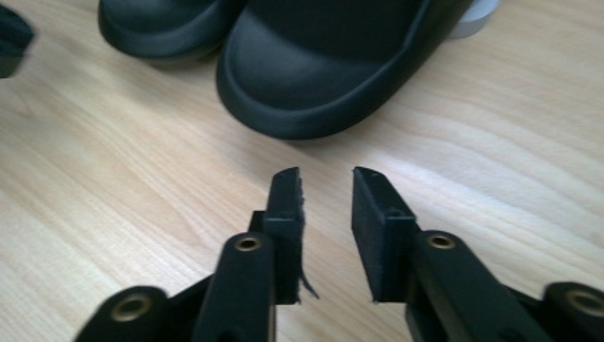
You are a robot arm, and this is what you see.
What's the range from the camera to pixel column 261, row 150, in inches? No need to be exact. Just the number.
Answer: 7
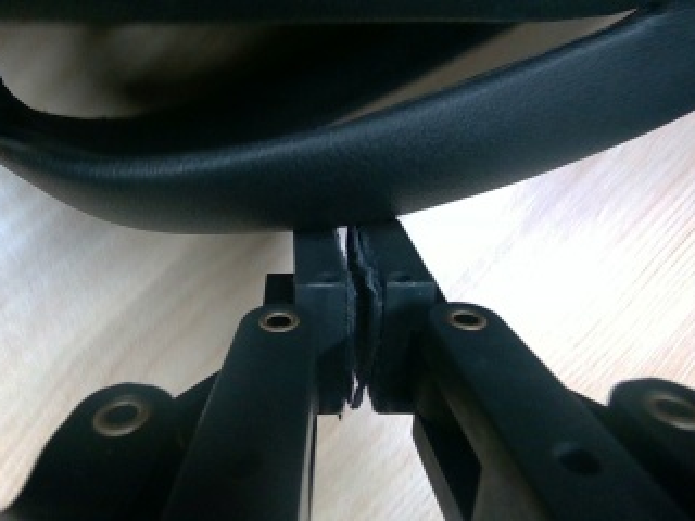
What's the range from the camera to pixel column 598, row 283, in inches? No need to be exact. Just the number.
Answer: 6
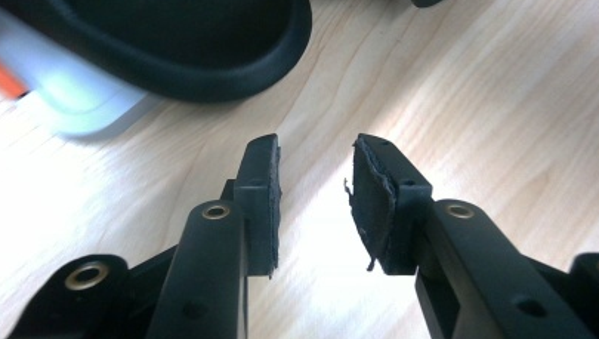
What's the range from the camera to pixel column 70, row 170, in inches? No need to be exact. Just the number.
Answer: 5
